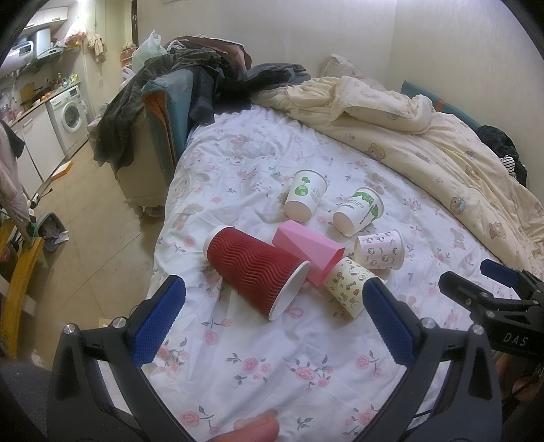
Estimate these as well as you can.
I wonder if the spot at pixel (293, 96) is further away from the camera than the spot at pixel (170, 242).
Yes.

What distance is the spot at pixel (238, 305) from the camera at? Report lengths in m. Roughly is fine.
0.26

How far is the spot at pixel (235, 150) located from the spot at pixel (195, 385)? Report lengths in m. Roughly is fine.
0.53

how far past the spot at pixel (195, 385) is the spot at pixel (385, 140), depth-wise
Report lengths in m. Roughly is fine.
0.36

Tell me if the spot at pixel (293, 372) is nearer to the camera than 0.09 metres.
No.

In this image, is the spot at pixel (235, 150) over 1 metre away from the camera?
No.

